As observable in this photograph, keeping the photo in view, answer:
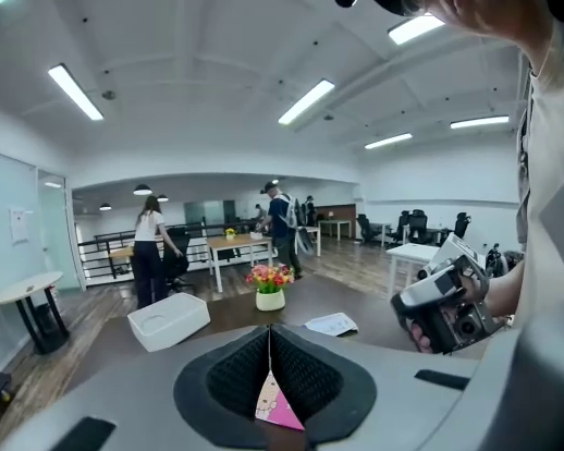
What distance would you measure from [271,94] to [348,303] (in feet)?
13.01

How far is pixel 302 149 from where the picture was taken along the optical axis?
4.77 metres

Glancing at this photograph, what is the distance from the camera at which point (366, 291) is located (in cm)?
229.0

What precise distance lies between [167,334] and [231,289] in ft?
7.53

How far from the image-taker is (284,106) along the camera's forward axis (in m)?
3.47

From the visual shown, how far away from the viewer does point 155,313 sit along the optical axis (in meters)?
0.49

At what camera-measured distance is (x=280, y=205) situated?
8.780ft

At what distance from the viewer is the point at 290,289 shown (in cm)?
87.9

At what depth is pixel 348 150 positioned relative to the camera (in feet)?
18.75

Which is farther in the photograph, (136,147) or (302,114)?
(302,114)

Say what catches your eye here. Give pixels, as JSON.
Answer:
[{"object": "pink bag", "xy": [278, 406]}]

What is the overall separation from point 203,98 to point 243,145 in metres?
1.43

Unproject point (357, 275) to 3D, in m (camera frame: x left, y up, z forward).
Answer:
(-1.469, -0.927, 2.962)

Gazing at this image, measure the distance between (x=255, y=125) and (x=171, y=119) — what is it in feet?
6.64

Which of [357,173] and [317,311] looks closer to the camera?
[317,311]

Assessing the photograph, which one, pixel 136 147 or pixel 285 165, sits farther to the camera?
pixel 285 165

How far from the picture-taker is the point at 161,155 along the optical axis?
2.96 metres

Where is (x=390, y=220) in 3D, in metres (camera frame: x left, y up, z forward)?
(-3.645, 0.224, 5.111)
